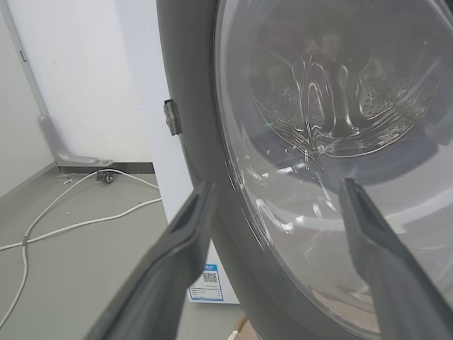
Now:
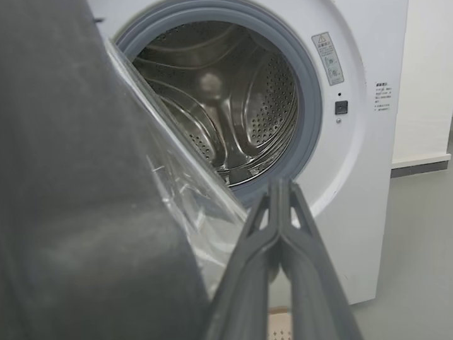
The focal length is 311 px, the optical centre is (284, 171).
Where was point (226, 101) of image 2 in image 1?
[346, 64]
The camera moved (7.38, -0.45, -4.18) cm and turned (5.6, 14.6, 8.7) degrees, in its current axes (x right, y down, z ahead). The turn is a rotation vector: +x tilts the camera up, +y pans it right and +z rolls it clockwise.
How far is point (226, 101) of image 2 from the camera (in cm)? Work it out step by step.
Same point in image 1: (346, 64)
Lens distortion: small
Without the rotation = (346, 64) rotated by (-5.6, -14.6, -8.7) degrees = (252, 96)
Shift in x = 252 - 226 = 26 px
Pixels from centre = 252 - 284 = -32 px
Depth = (focal length * move right - pixels from centre * move ahead) / shift = (311 * 7.38 - (-32) * (-4.18)) / 26 = (2295.18 - 133.76) / 26 = 2161.42 / 26 = 83.1 cm
